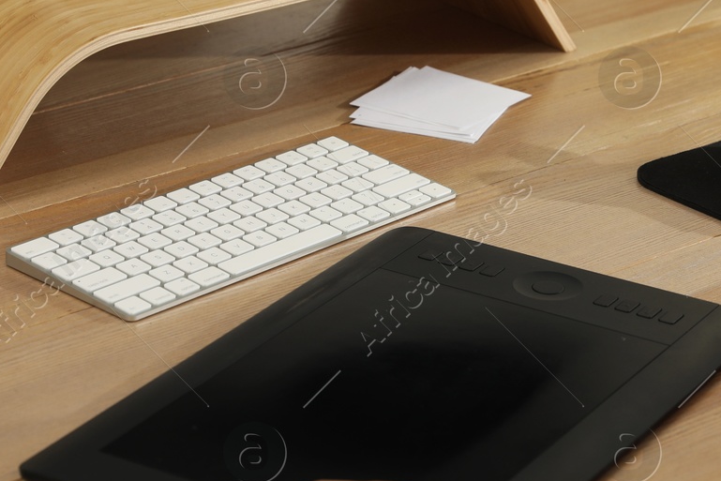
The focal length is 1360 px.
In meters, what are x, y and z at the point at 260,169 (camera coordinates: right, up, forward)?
(-0.08, 0.05, 1.03)

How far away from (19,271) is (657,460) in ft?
1.48

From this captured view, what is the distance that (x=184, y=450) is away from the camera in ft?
2.33

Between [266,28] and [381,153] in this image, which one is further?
[266,28]

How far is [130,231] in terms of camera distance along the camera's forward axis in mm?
953

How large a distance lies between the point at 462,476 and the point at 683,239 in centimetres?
32

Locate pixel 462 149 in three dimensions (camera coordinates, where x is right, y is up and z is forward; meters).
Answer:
(0.08, 0.07, 1.08)

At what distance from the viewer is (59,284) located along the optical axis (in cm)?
90

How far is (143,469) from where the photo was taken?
0.70 metres

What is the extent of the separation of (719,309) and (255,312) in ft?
0.95

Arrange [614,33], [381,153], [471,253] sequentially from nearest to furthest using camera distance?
[471,253]
[381,153]
[614,33]

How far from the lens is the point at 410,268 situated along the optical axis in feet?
2.90

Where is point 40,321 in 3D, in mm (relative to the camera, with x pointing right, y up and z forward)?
(-201, -51, 871)

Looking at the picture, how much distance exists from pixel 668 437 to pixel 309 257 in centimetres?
30

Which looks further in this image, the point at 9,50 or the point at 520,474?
the point at 9,50

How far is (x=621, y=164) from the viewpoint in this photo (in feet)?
3.43

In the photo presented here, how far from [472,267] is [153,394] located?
9.2 inches

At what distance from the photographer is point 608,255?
914 millimetres

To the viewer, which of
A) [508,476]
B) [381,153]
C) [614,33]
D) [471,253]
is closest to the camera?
[508,476]

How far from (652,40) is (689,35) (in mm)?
41

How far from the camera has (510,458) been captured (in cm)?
70

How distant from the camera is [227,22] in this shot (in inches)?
53.6

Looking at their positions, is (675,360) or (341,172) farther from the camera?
(341,172)
